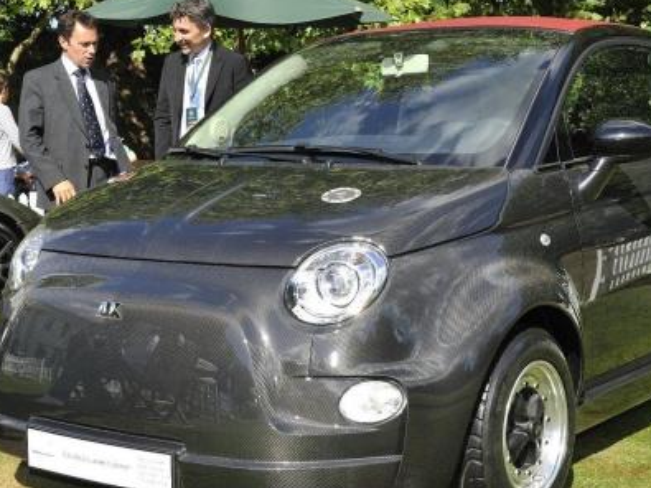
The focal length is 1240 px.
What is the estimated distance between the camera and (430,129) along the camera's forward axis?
453 cm

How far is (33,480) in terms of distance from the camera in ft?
15.6

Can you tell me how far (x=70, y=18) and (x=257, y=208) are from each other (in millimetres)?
3732

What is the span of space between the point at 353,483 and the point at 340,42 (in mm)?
2422

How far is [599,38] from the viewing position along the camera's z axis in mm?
5029

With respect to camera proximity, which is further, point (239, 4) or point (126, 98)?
point (126, 98)

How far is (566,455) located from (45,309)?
5.95 ft

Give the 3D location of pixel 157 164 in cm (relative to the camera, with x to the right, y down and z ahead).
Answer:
(-66, -32, 493)

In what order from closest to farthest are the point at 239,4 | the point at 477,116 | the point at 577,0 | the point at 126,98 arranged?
the point at 477,116
the point at 239,4
the point at 577,0
the point at 126,98

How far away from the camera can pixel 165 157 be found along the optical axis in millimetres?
5099

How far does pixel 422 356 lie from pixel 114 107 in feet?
14.9

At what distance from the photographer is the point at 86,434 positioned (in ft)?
12.6

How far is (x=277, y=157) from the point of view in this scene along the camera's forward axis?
464 cm

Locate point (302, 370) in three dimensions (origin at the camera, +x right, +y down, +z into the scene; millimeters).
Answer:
(-67, 366, 3623)

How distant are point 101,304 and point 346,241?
78cm

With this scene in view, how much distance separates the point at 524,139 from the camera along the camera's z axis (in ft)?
14.4

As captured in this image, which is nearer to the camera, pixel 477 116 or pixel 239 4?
pixel 477 116

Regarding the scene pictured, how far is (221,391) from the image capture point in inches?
144

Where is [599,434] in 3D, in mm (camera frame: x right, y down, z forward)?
(1171, 815, 5299)

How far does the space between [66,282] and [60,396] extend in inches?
14.2

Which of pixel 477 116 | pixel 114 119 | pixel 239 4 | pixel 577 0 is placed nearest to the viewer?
pixel 477 116

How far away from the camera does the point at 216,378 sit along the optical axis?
3653 millimetres

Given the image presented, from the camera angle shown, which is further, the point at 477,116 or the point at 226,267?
the point at 477,116
